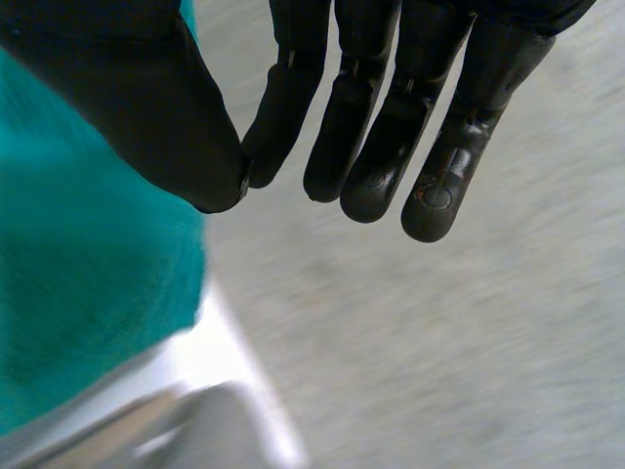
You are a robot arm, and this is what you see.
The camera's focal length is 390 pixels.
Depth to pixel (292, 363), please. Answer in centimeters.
56.9 cm
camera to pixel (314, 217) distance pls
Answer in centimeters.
55.3 cm
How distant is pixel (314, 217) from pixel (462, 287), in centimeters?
22.7 cm
